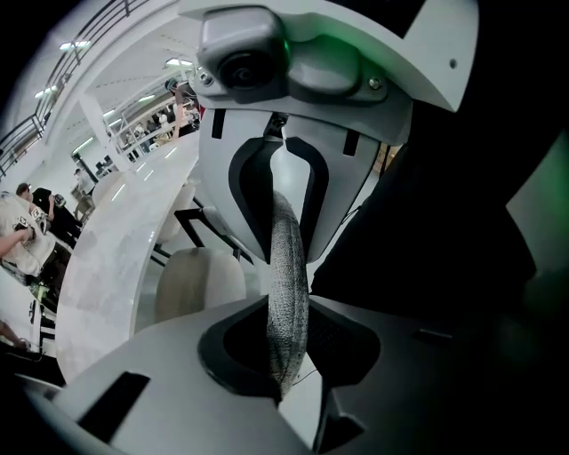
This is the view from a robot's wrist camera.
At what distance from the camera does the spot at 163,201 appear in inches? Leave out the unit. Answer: 9.7
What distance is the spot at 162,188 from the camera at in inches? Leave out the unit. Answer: 10.9
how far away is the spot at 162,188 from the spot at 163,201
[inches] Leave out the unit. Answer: 2.7
